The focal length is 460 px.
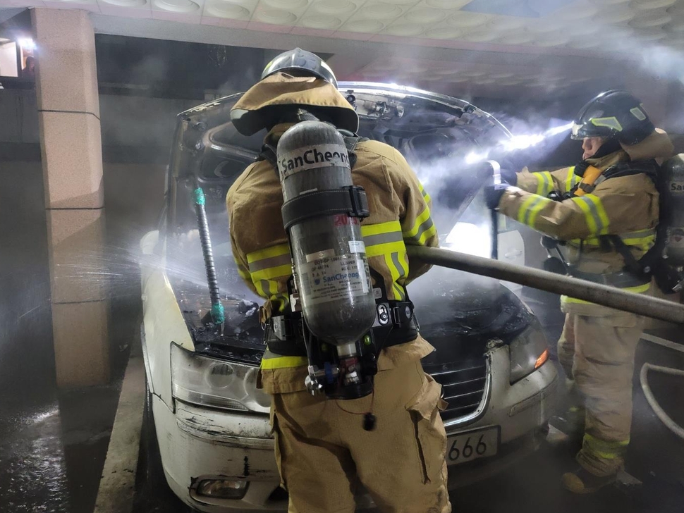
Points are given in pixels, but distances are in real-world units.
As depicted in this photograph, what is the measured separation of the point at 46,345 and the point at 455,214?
4.24 metres

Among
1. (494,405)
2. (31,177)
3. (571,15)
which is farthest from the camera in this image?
(31,177)

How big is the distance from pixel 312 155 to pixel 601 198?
1844 mm

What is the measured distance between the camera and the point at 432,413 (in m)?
1.49

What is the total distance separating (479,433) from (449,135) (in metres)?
1.88

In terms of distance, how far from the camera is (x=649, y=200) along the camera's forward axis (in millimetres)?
2455

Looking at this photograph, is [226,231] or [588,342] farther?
[226,231]

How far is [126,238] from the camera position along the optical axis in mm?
6312

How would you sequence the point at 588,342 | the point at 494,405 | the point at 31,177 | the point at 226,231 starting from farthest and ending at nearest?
the point at 31,177
the point at 226,231
the point at 588,342
the point at 494,405

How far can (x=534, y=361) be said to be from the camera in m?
2.37

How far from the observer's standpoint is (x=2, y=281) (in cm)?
521

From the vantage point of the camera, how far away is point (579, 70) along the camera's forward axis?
567 cm

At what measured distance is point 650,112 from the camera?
544 cm

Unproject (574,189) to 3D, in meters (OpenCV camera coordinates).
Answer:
(1.45, -0.42, 2.90)

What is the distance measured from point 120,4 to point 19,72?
353 centimetres

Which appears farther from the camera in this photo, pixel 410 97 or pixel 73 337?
pixel 73 337

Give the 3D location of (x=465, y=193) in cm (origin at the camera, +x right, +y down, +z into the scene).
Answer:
(83, -43, 313)

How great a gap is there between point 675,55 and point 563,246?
3.99 m

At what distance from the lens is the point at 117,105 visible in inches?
247

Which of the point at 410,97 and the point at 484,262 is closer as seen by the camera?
the point at 484,262

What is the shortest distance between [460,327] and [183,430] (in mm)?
1455

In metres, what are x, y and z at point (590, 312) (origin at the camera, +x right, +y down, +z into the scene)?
(1.35, 0.31, 2.53)

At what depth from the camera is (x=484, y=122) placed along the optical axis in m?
2.82
